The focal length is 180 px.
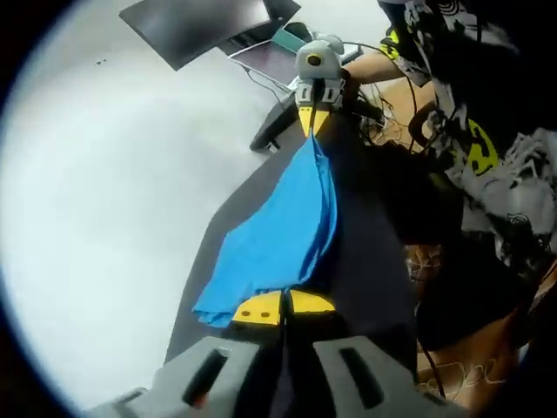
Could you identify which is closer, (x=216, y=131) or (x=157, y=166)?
(x=157, y=166)

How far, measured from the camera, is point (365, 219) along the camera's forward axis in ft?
0.581

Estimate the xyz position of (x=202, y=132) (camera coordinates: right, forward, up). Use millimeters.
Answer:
(-513, 1038, 491)

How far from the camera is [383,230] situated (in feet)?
0.508

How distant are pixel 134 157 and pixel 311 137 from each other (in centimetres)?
84.6

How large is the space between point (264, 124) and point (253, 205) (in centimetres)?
134.0

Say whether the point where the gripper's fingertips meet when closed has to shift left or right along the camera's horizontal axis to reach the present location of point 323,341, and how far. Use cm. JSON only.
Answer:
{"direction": "right", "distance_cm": 1.8}

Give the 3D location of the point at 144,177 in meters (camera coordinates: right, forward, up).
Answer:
(-0.616, 0.652, 0.142)

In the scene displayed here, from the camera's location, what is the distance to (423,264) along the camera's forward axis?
1.896ft

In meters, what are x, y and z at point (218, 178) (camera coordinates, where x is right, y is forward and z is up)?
(-0.357, 0.980, 0.168)

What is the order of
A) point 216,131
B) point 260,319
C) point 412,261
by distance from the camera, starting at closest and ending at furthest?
point 260,319
point 412,261
point 216,131

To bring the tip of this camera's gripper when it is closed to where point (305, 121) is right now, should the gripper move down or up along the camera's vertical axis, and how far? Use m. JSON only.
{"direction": "up", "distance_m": 0.182}

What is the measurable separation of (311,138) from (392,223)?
0.496 feet

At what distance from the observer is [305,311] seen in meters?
0.080

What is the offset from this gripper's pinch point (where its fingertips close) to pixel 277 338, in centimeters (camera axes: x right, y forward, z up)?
(0.1, -6.2, -0.2)

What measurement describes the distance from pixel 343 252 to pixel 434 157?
0.306 m

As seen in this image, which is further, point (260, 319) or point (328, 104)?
point (328, 104)

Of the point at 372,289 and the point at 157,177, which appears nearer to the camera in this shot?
the point at 372,289

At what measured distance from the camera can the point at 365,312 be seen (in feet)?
0.396

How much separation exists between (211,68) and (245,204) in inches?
77.89

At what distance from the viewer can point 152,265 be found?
0.541 m

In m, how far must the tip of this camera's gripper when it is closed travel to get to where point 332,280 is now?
0.069

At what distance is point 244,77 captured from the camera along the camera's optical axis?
77.83 inches

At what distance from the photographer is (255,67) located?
0.442 m

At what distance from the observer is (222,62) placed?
70.31 inches

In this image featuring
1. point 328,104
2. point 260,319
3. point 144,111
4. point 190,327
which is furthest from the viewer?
point 144,111

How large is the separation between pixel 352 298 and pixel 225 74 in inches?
93.59
